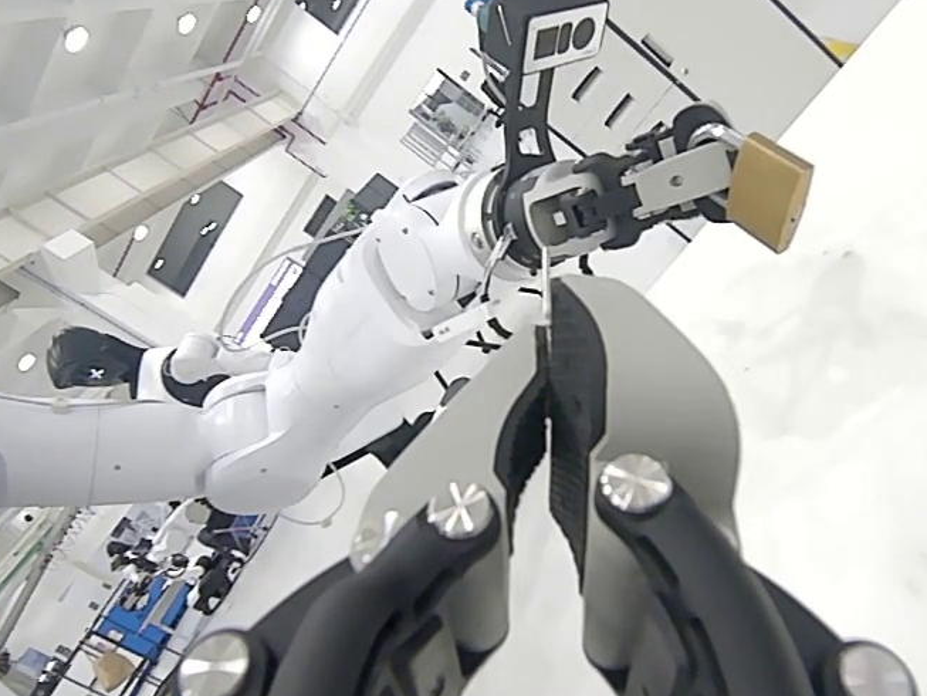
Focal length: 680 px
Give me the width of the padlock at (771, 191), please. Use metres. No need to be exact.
around 0.03 m
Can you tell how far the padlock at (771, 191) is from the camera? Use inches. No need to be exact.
around 11 in
